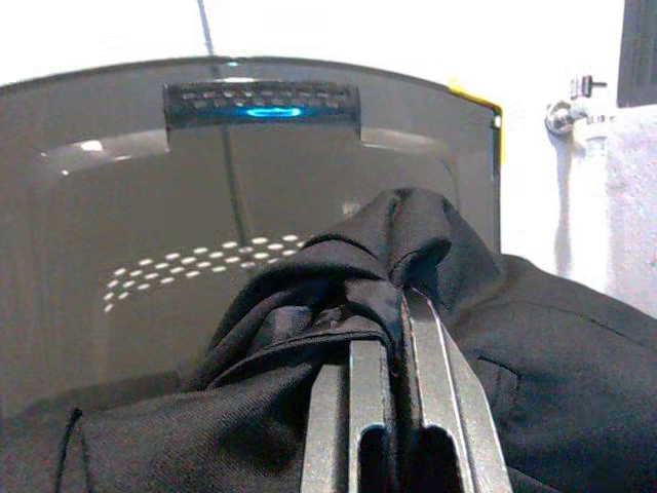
At what distance from the camera does the tap located at 562,113 appear?
1) 59.0 cm
2) 31.4 cm
3) 111.1 cm
1) 59.0 cm
the depth at the spot at pixel 245,99?
1) 32.8 cm
2) 16.2 cm
1) 32.8 cm
Camera-wise, the spot at pixel 51,167 or the spot at pixel 492,19, which is closer?
1) the spot at pixel 51,167
2) the spot at pixel 492,19
1) the spot at pixel 51,167
Q: distance between the tap located at 562,113 and the spot at pixel 245,99?
1) 48.1 cm
2) 23.9 cm
1) 48.1 cm
The spot at pixel 554,418 — depth?
1) 17.3 cm
2) 9.6 cm
3) 31.3 cm
4) 5.3 cm
2) 9.6 cm
Report the depth value at the spot at pixel 196,248.
1) 18.3 cm
2) 33.8 cm
2) 33.8 cm
how far away is the spot at pixel 210,384 from the camera in this shot
1) 14.3 cm
2) 20.9 cm
3) 9.7 cm
3) 9.7 cm
What depth would a depth sensor at the camera report for the spot at pixel 413,410?
1) 14.5 cm
2) 1.5 cm
3) 3.2 cm
4) 6.8 cm
4) 6.8 cm
